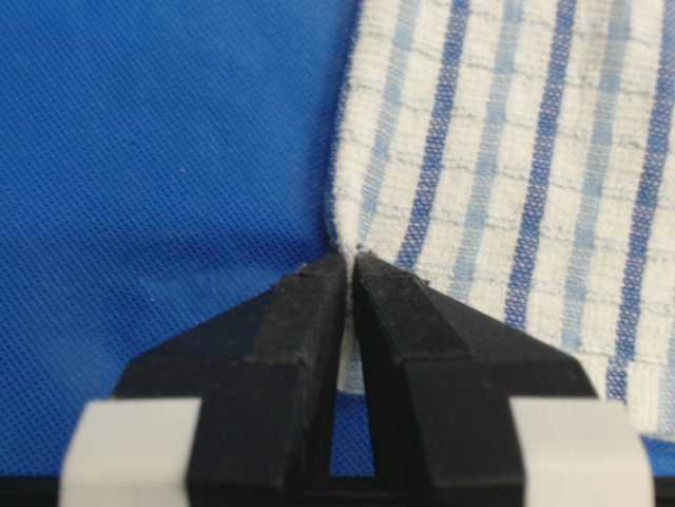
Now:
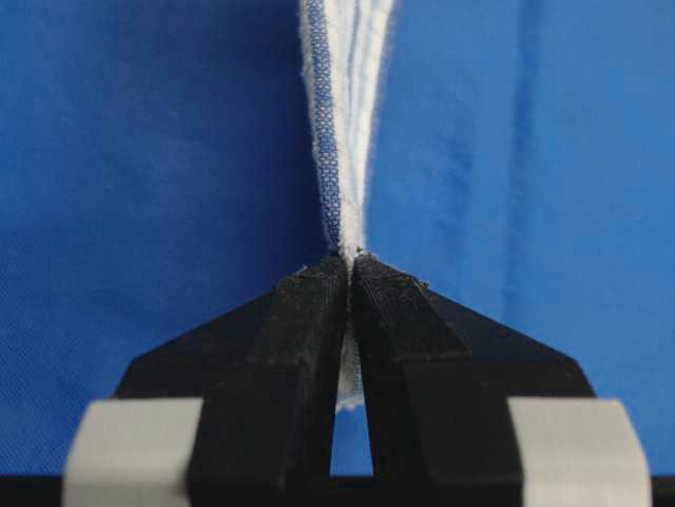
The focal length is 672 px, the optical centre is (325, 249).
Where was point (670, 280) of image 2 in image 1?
out of view
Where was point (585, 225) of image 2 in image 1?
out of view
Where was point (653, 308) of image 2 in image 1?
out of view
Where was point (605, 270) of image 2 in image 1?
out of view
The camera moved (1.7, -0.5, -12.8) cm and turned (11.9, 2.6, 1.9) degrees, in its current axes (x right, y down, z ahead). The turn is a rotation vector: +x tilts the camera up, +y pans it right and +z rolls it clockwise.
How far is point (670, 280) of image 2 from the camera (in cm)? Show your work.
Match in image 1: out of view, so can't triangulate
Estimated depth ≈ 31.3 cm
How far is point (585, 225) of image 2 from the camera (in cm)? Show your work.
Match in image 1: out of view, so can't triangulate
Estimated depth ≈ 31.4 cm
